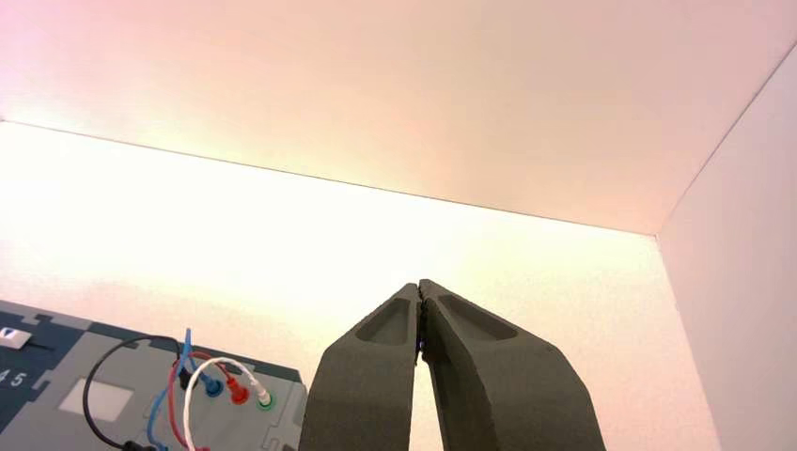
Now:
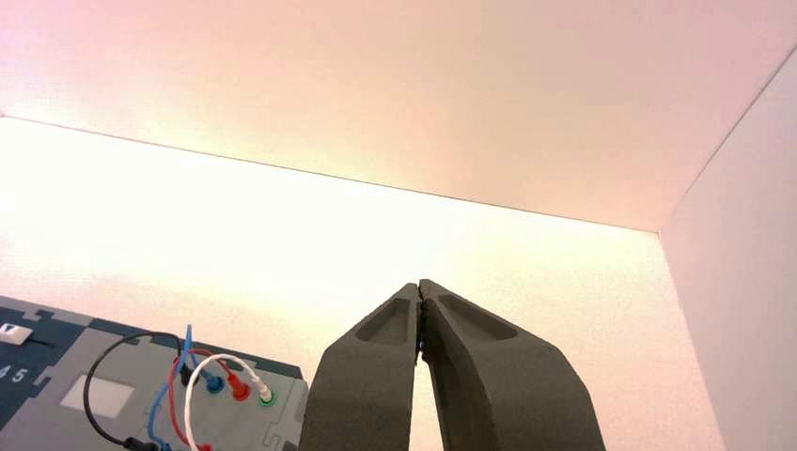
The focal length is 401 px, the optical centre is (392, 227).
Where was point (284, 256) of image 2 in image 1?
[283, 260]
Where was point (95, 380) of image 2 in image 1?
[94, 383]
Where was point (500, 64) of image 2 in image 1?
[498, 68]
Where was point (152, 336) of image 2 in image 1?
[151, 340]
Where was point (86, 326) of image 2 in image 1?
[85, 330]
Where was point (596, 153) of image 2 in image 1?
[593, 156]
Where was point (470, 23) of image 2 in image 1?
[468, 28]
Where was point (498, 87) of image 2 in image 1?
[496, 91]
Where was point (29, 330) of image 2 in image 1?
[28, 334]
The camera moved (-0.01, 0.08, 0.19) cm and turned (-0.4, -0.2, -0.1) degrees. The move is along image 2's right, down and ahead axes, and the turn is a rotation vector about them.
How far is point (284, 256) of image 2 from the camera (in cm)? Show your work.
Same point in image 1: (283, 260)
Lens distortion: small
With the camera's turn undone = (283, 260) rotated by (0.4, 0.2, 0.1) degrees = (285, 257)
Parallax in x = 285 − 284 = 1 px, too small to triangulate
Depth by eye ≈ 52.2 cm
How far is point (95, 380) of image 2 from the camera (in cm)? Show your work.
Same point in image 1: (94, 383)
Lens distortion: small
With the camera's turn undone = (94, 383) rotated by (0.4, 0.2, 0.1) degrees = (97, 379)
Parallax in x = 97 − 95 = 2 px, too small to triangulate
Depth by eye ≈ 32.2 cm
